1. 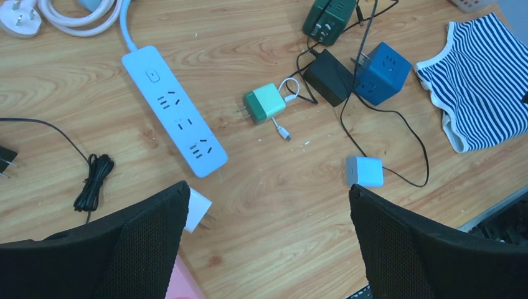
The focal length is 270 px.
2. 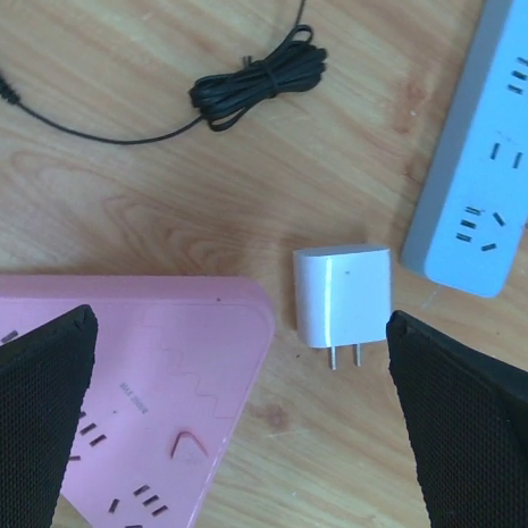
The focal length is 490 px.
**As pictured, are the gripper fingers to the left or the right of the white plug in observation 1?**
right

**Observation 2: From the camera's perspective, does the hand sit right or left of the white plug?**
left

